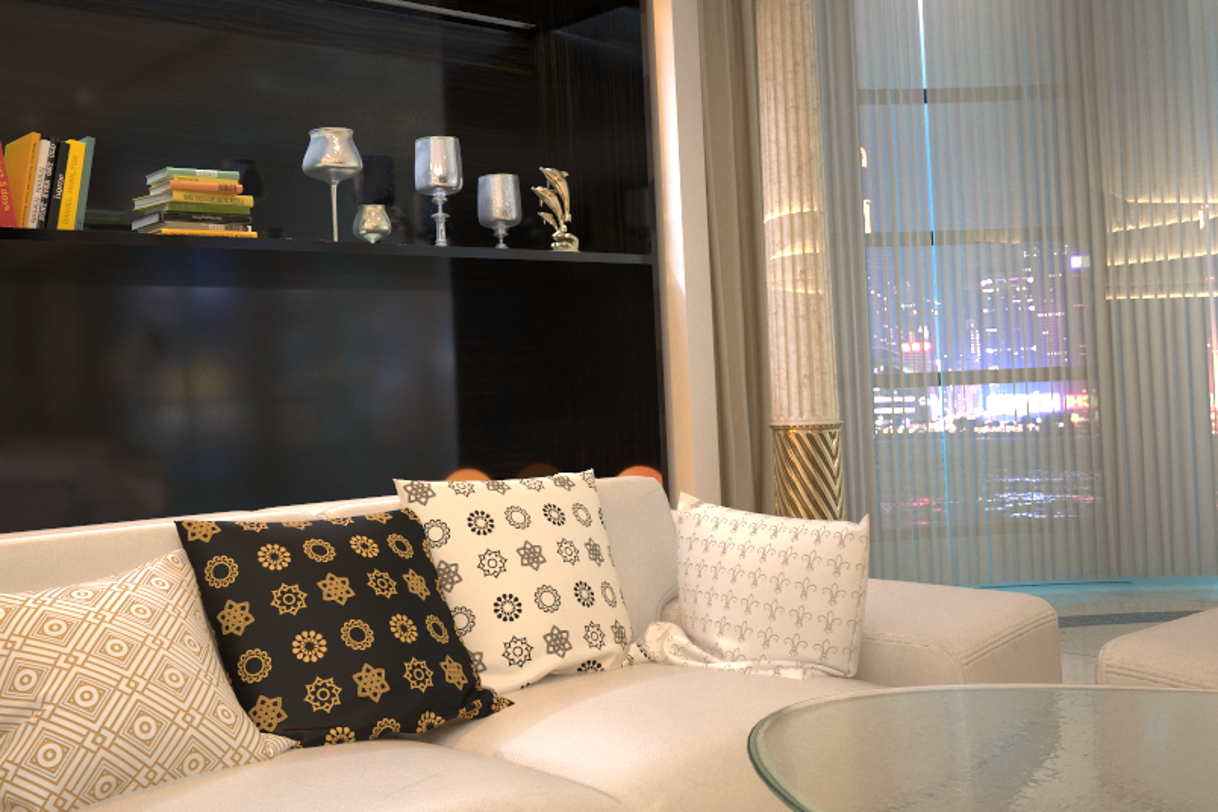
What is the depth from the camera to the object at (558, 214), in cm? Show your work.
Opposite edges: (547, 166), (561, 251)
Physical size across the view: about 28.9 cm
Size in pixels = sqrt((561 - 547)^2 + (251 - 166)^2) = 86 px
Focal length: about 1340 px
Distance = focal length * physical size / size in pixels = 1340 * 28.9 / 86 = 450.3 cm
